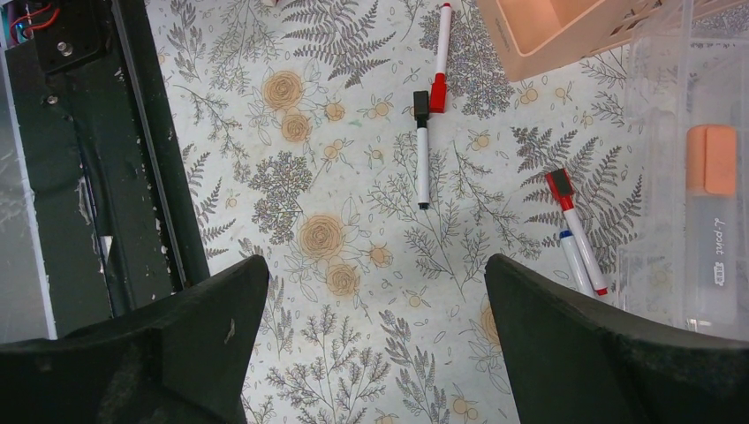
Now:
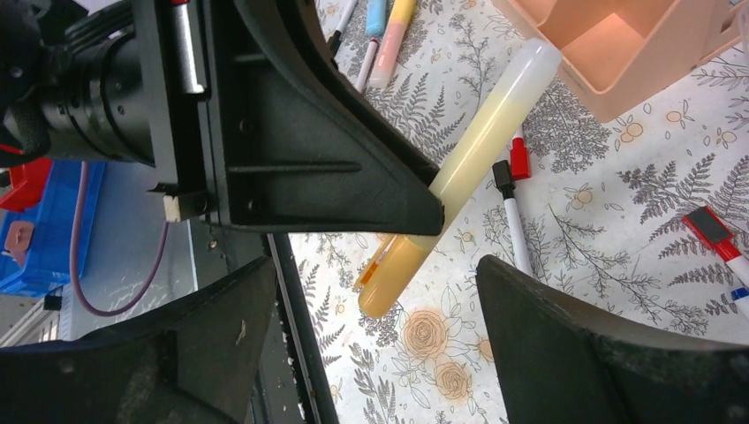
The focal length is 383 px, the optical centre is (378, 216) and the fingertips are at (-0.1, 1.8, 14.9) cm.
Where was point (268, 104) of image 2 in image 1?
out of view
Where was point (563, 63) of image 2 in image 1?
[498, 16]
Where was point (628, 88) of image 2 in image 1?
[539, 58]
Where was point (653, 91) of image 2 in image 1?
[552, 66]
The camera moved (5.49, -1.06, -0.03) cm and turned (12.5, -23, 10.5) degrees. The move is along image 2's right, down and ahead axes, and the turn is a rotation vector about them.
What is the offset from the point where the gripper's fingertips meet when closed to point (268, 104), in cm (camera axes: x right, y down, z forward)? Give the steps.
Match in image 1: out of view, so can't triangulate
Estimated depth ≈ 13.8 cm
Right of the camera = (x - centre x) * depth / focal length = (268 - 378) * 13.8 / 383 = -4.0 cm
Down from the camera = (y - centre y) * depth / focal length = (104 - 216) * 13.8 / 383 = -4.0 cm
From the fingertips = (right, down, depth) - fingertips = (-4.0, -4.0, 13.8) - (-0.1, 1.8, 14.9) = (-3.9, -5.8, -1.1) cm
Between the fingers? no
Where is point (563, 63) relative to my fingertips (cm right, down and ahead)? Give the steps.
Match in image 1: (498, 16)
Lens distortion: small
Corrected for the turn = (498, 16) rotated by (-12.5, 23, -10.5) degrees = (638, 49)
Shift in x = 638 - 563 = 75 px
Pixels from centre = 638 - 378 = 260 px
Depth = (focal length * move right - pixels from centre * move ahead) / shift = (383 * 5.49 - 260 * (-0.03)) / 75 = (2102.67 - (-7.8)) / 75 = 2110.47 / 75 = 28.1 cm
Right of the camera ≈ 13.7 cm
Down from the camera ≈ -11.4 cm
From the fingertips = (right, down, depth) - fingertips = (13.7, -11.4, 28.1) - (-0.1, 1.8, 14.9) = (13.8, -13.2, 13.2) cm
Between the fingers? no
